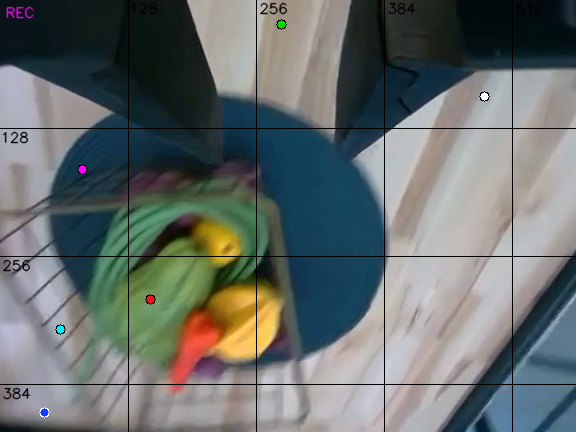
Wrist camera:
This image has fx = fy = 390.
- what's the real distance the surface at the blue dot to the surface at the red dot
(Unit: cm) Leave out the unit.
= 47.5
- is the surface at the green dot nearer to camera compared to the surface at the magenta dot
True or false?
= true
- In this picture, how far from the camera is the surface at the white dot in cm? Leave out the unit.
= 35.2
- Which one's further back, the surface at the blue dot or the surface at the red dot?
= surface at the blue dot
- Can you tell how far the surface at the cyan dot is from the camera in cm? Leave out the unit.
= 53.2
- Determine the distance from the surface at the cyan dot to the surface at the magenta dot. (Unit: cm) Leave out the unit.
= 25.0
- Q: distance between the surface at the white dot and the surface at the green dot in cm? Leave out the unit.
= 19.9
